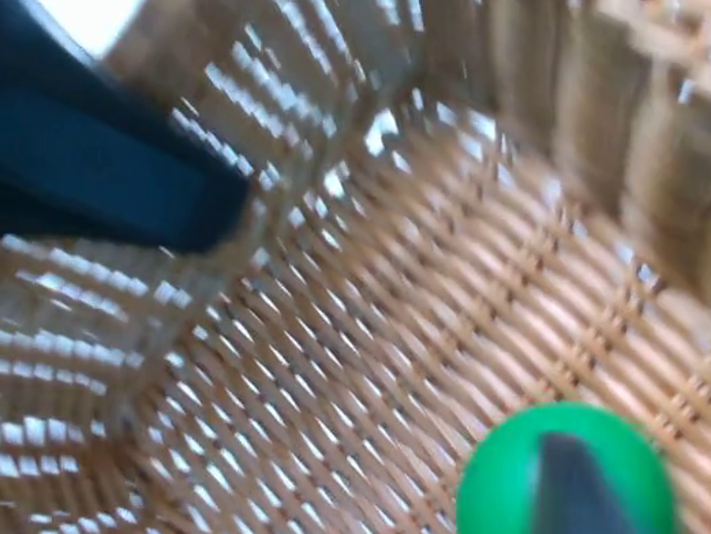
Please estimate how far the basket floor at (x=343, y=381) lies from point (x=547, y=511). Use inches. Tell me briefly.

Roughly 6.8 inches in a straight line.

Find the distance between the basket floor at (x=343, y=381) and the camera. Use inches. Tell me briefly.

10.5 inches from the camera.

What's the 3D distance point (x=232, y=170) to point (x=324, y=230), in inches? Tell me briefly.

Around 3.0 inches.

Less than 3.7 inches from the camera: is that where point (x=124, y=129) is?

No.

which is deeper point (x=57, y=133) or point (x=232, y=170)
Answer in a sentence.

I'd go with point (x=232, y=170).

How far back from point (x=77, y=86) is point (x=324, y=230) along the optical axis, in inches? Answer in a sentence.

I'd say 4.2 inches.

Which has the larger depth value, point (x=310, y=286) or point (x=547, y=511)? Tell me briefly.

Looks like point (x=310, y=286).

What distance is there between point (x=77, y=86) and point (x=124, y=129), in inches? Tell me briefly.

Somewhere around 0.6 inches.

